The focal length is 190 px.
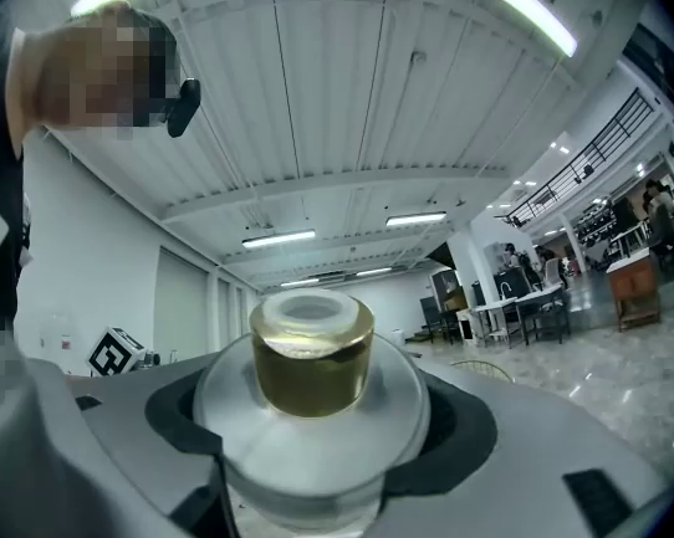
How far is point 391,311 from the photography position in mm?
5478

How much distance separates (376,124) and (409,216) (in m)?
1.77

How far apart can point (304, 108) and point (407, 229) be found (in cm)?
348.7

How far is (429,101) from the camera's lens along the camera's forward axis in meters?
1.42

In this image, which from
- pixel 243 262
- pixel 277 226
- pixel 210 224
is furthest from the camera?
pixel 243 262

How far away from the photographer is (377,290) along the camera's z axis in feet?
18.56

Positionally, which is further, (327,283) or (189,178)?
(327,283)

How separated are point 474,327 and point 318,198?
399.2 cm

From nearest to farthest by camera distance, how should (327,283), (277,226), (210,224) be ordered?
(210,224) → (277,226) → (327,283)

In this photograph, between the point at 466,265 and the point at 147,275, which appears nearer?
the point at 147,275

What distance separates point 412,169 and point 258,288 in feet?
16.71

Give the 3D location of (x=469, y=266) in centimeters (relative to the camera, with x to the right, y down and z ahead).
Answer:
(322.2, -3.7, 416.7)

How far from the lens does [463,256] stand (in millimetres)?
4288

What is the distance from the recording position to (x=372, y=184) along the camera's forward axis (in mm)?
2263

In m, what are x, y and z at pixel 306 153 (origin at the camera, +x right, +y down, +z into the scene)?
(-0.308, -1.267, 1.829)

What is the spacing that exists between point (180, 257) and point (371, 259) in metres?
4.76

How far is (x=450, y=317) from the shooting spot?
4549mm

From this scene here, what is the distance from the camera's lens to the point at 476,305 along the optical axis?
3986 millimetres

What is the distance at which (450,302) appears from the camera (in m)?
4.60

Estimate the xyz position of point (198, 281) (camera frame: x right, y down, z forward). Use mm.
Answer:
(-2782, 277, 3187)

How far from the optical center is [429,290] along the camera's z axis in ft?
18.61

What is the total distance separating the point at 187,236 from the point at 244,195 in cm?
152.2
